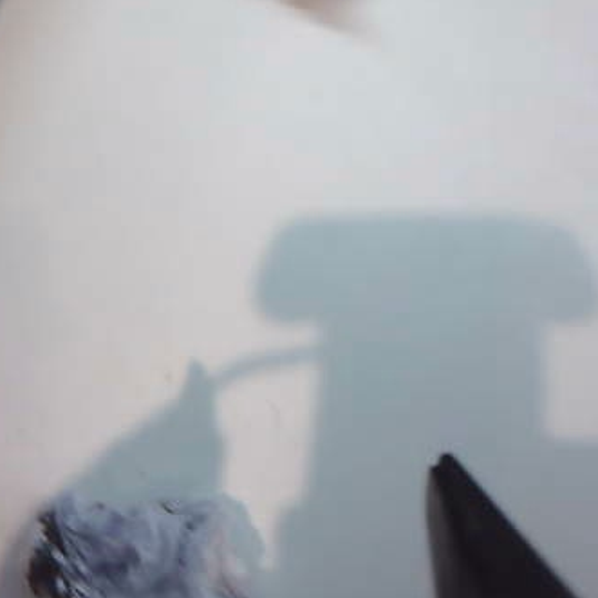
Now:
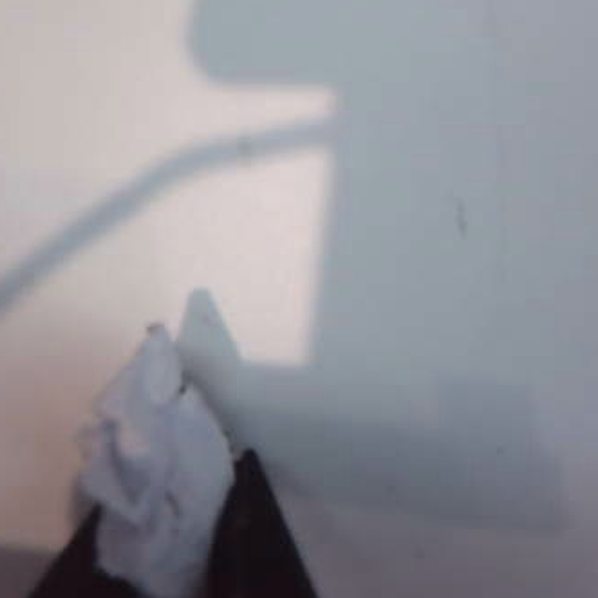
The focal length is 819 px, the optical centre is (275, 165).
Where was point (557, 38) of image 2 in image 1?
[317, 327]
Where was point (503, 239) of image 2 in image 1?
[293, 426]
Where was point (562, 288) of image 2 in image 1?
[320, 451]
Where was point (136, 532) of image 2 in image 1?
on the gripper
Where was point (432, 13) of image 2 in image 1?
[261, 312]
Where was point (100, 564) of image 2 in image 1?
on the gripper
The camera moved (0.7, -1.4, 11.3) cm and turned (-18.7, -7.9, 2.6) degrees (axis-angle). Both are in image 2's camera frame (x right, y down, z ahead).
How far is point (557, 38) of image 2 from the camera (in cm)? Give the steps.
Match in image 1: (317, 327)
Lens distortion: small
Without the rotation = (317, 327) rotated by (18.7, 7.9, -2.6) degrees = (433, 52)
Shift in x = 433 - 557 = -124 px
Pixels from centre = 433 - 275 = 158 px
Depth = (focal length × move right - pixels from centre × move ahead) / shift = (819 × 0.7 - 158 × 11.3) / (-124) = (573.3 - 1785.4) / (-124) = -1212.1 / (-124) = 9.8 cm
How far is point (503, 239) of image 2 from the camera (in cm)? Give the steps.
Match in image 1: (293, 426)
Lens distortion: small
Without the rotation = (293, 426) rotated by (18.7, 7.9, -2.6) degrees = (410, 148)
Shift in x = 410 - 503 = -93 px
Pixels from centre = 410 - 275 = 135 px
Depth = (focal length × move right - pixels from centre × move ahead) / shift = (819 × 0.7 - 135 × 11.3) / (-93) = (573.3 - 1525.5) / (-93) = -952.2 / (-93) = 10.2 cm
